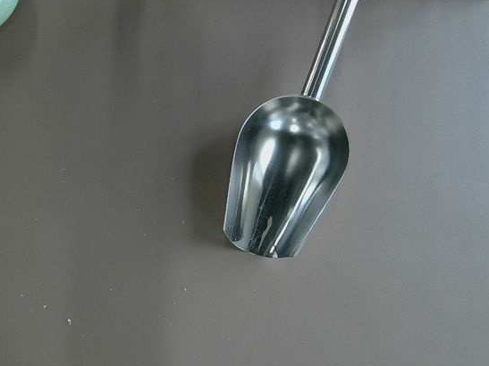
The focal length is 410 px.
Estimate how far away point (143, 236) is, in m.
0.390
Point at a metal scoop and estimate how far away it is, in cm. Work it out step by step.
Position in the image: (291, 147)
Edge pixels: (258, 107), (346, 137)
Size in the image = √((346 - 258)² + (137 - 107)²) = 93 px
Actual size ≈ 7.8 cm
Distance = focal length × actual size / size in the image = 410 × 7.8 / 93 = 34.4 cm
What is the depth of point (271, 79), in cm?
39.5
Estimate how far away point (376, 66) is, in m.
0.393
